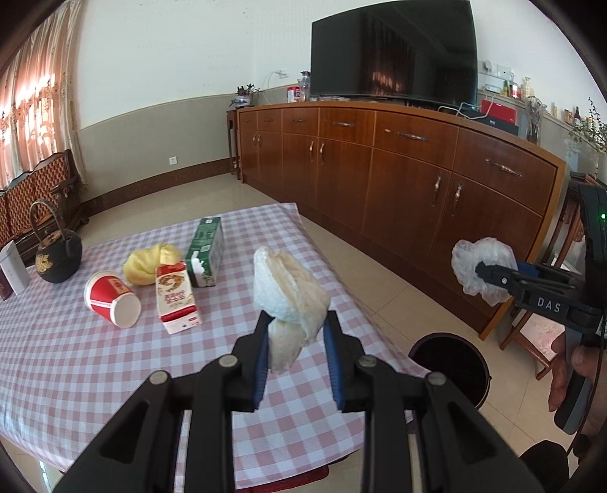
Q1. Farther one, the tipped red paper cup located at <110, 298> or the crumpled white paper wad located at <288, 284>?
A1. tipped red paper cup

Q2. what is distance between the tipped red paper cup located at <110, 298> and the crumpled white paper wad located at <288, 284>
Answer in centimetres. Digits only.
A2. 27.6

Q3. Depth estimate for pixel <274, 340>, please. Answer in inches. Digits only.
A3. 4.0

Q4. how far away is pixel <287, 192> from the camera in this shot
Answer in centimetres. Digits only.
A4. 162.3

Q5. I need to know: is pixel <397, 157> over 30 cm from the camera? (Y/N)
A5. Y

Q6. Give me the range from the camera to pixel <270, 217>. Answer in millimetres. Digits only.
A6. 519

